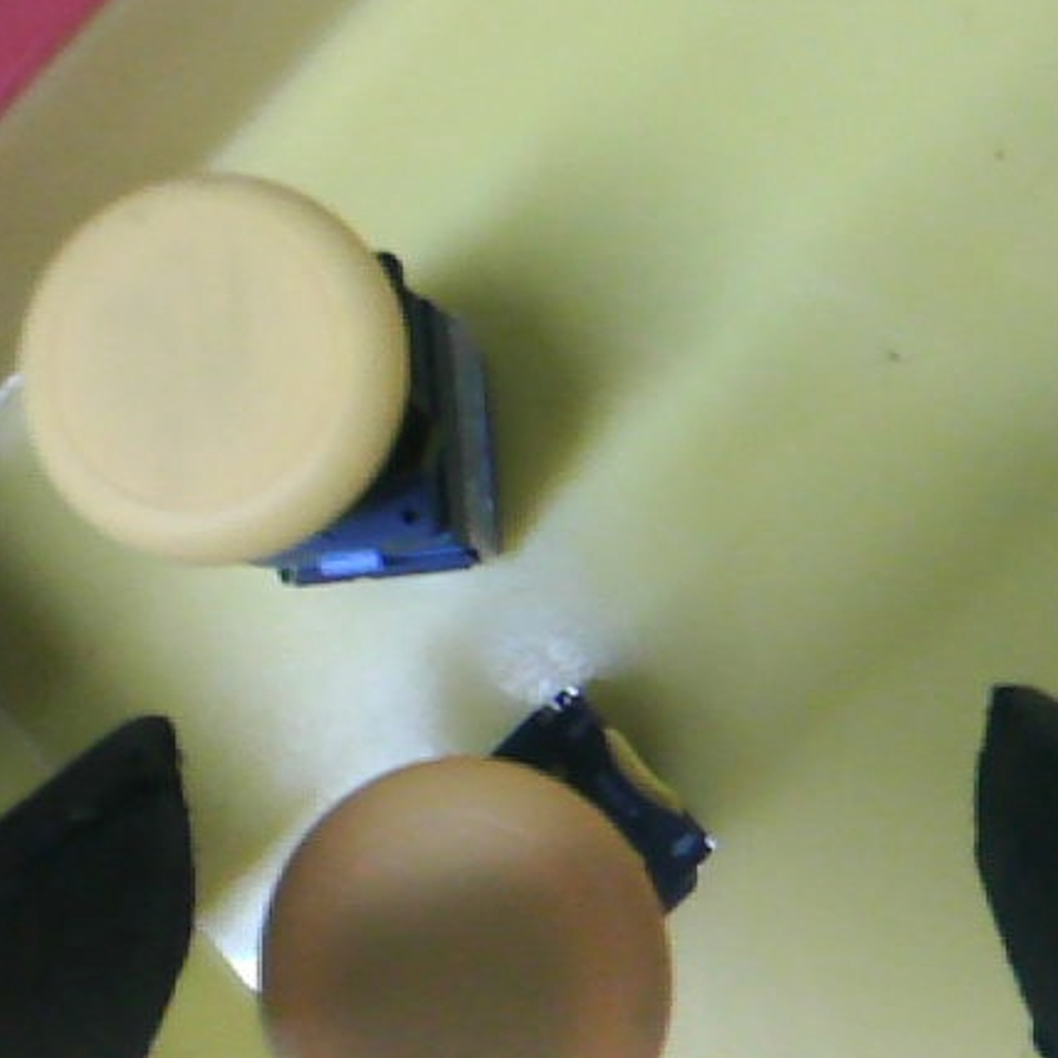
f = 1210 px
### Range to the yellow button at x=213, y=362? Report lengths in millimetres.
around 114 mm

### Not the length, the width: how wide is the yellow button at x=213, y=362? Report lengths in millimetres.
around 37 mm

